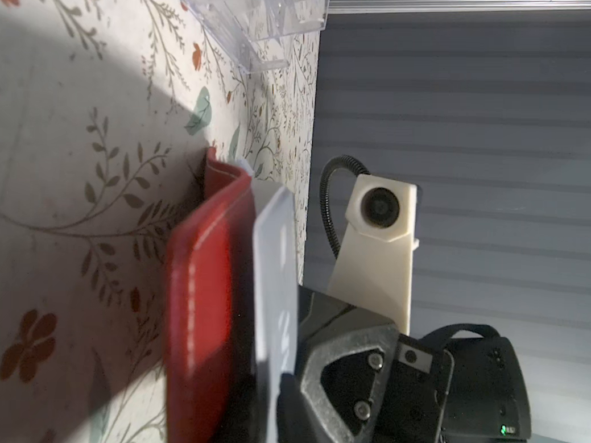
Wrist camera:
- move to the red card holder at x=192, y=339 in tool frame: 14 millimetres left / 32 millimetres up / 12 millimetres back.
